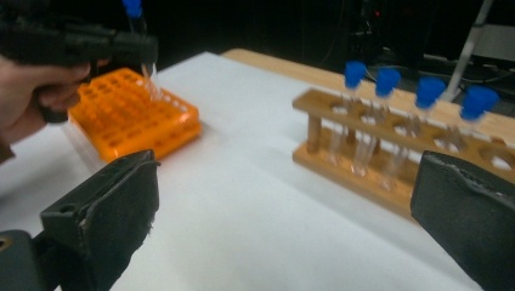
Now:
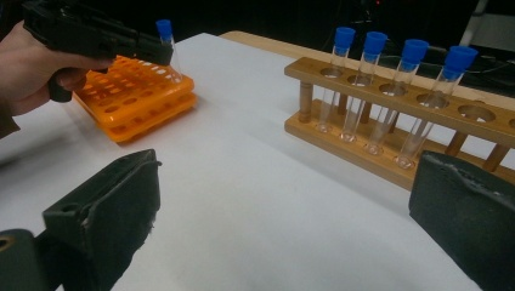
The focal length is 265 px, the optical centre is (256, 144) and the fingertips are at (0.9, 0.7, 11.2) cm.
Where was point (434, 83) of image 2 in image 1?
[452, 124]
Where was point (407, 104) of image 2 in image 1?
[423, 145]
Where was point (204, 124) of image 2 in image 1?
[209, 153]
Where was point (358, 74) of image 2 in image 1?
[370, 110]
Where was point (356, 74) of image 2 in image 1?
[367, 109]
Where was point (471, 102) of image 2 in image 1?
[491, 143]
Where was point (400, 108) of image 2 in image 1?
[415, 148]
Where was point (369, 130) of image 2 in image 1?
[382, 162]
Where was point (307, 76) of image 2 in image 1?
[316, 110]
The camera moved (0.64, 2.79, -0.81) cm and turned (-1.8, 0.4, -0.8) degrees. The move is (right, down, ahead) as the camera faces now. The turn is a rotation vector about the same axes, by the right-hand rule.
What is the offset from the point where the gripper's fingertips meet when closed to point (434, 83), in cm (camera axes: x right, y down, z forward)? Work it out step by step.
In image 1: (452, 124)
Lens distortion: small
Without the rotation = (452, 124) rotated by (1.8, -0.4, 0.8) degrees = (450, 118)
Shift in y = 118 - 83 = 35 px
Pixels from centre = 118 - 144 = -26 px
Depth = (focal length × move down - pixels from centre × move ahead) / shift = (265 × 2.79 - (-26) × (-0.81)) / 35 = (739.35 - 21.06) / 35 = 718.29 / 35 = 20.5 cm
Right of the camera ≈ 13.9 cm
Down from the camera ≈ -4.8 cm
Offset = (right, down, depth) - fingertips = (13.9, -4.8, 20.5) - (0.9, 0.7, 11.2) = (13.0, -5.5, 9.3) cm
Between the fingers? no
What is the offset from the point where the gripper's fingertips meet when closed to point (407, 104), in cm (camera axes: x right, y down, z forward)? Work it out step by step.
In image 1: (423, 145)
Lens distortion: small
Without the rotation = (423, 145) rotated by (1.8, -0.4, 0.8) degrees = (420, 139)
Shift in y = 139 - 104 = 35 px
Pixels from centre = 139 - 144 = -5 px
Depth = (focal length × move down - pixels from centre × move ahead) / shift = (265 × 2.79 - (-5) × (-0.81)) / 35 = (739.35 - 4.05) / 35 = 735.3 / 35 = 21.0 cm
Right of the camera = (x - centre x) × depth / focal length = (407 - 256) × 21.0 / 265 = 12.0 cm
Down from the camera = (y - centre y) × depth / focal length = (104 - 144) × 21.0 / 265 = -3.2 cm
Offset = (right, down, depth) - fingertips = (12.0, -3.2, 21.0) - (0.9, 0.7, 11.2) = (11.1, -3.9, 9.8) cm
Between the fingers? no
